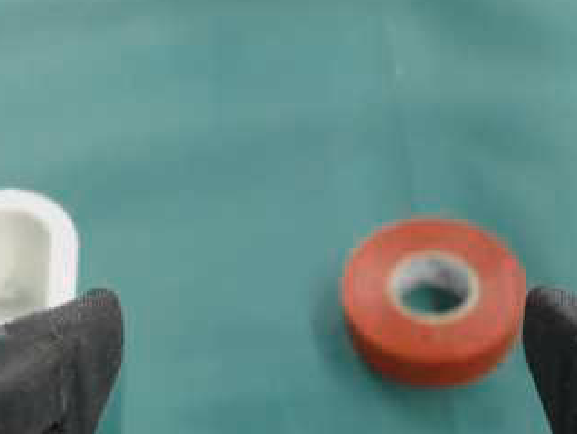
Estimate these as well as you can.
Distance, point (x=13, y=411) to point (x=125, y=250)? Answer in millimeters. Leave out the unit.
391
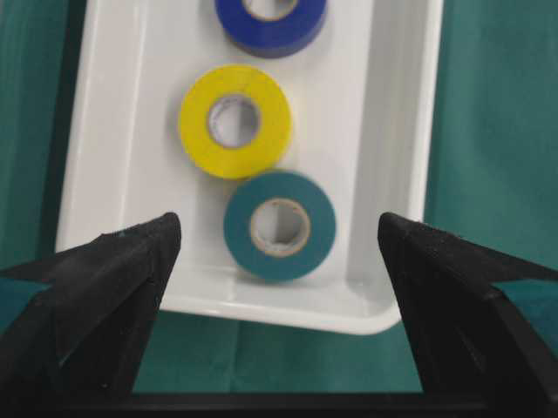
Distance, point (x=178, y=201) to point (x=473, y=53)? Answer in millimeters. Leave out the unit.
224
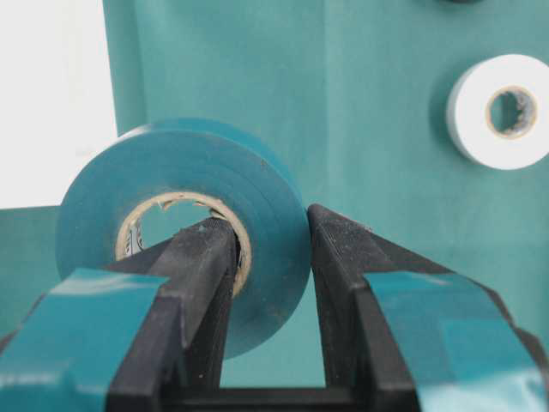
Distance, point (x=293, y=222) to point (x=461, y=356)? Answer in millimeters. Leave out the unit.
80
